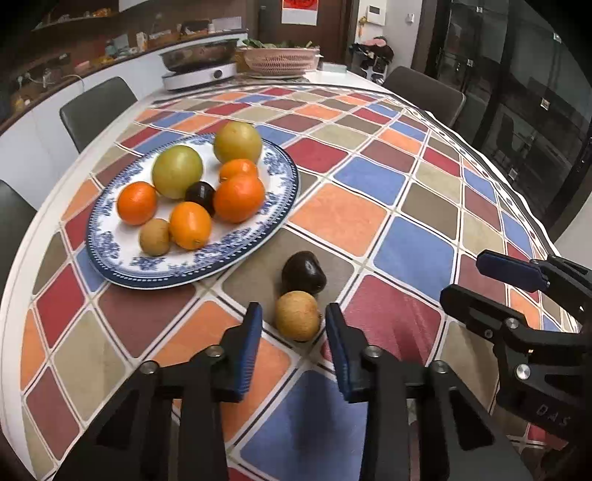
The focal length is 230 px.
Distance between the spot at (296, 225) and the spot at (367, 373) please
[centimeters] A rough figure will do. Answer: 13 cm.
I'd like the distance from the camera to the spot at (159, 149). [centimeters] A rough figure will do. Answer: 23 cm.
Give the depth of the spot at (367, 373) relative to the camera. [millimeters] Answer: 71 mm.
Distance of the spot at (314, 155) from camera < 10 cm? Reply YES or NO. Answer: NO.
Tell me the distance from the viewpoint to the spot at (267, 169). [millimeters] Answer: 210 mm.
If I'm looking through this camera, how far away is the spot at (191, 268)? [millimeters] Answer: 135 mm.
